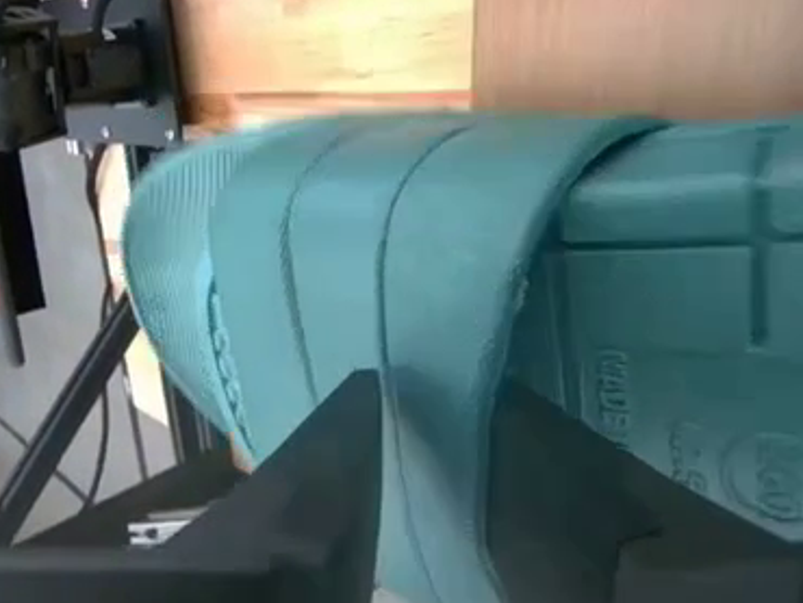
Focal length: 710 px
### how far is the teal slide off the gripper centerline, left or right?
right by 40 mm

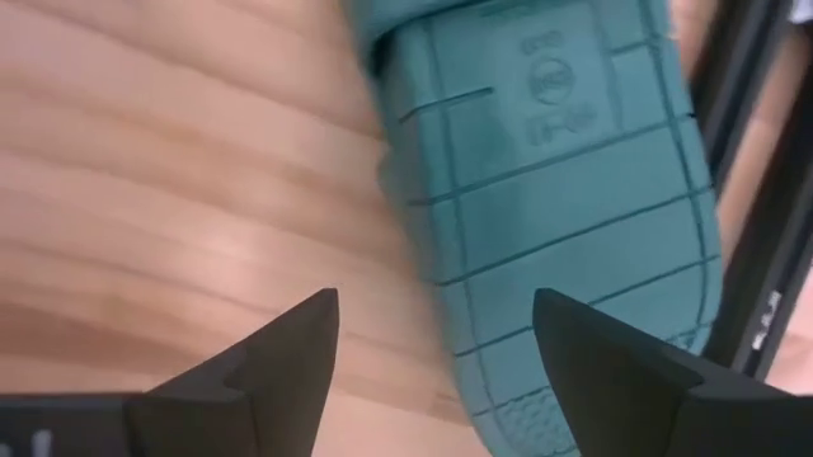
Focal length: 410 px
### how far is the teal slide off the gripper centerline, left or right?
right by 34 mm

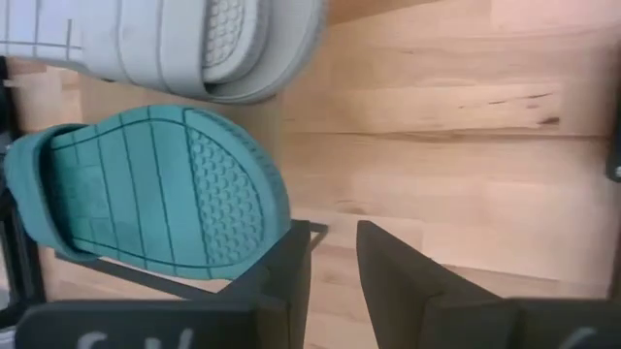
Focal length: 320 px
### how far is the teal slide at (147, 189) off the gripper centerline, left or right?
left by 108 mm

